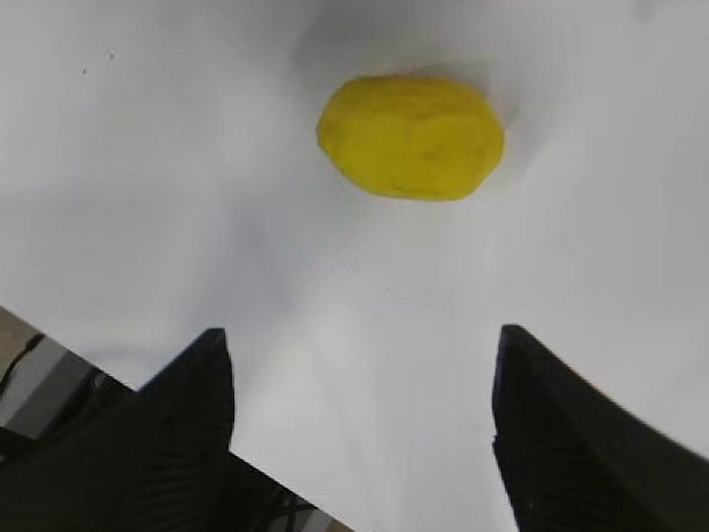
What's the additional depth of the point at [420, 502] compared with the lemon located at [411, 140], in cm? Roughly is fine. Answer in JSON.
=> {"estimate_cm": 9}
What's the additional depth of the point at [368, 28] compared with the point at [145, 414], in cm? Roughly is fine. Answer in JSON.
=> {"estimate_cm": 18}
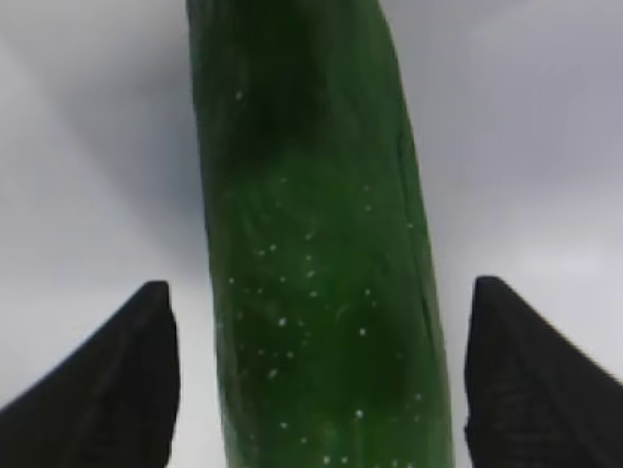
What's the additional depth of the point at [62, 136] compared with the cucumber located at [310, 248], in cm? Roughly is fine. Answer in JSON.
=> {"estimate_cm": 4}
What's the additional depth of the point at [64, 175] compared with the point at [359, 9], in cm? Roughly is fine. Answer in JSON.
=> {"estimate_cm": 3}
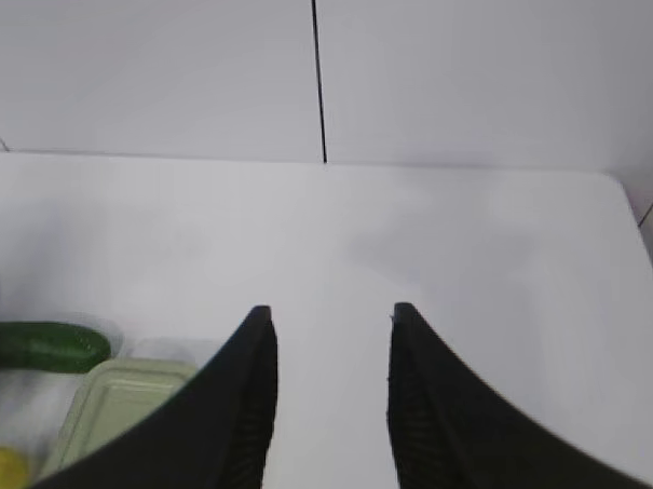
What's the additional depth of the point at [279, 52] compared with the point at [302, 438], in cm? Roughly is fine. Answer in JSON.
=> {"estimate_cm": 8}
